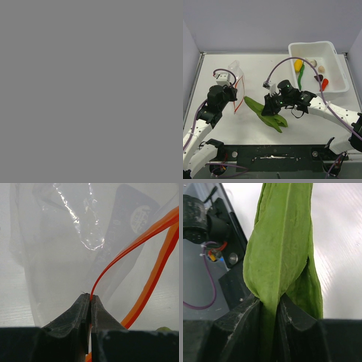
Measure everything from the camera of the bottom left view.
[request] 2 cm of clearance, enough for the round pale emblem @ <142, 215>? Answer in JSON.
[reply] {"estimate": false}
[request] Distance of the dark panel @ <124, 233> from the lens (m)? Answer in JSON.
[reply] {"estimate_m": 0.397}
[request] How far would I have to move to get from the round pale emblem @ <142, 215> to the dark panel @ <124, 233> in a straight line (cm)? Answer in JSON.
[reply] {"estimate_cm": 7.7}
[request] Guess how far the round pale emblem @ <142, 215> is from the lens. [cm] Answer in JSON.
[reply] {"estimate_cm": 42.4}
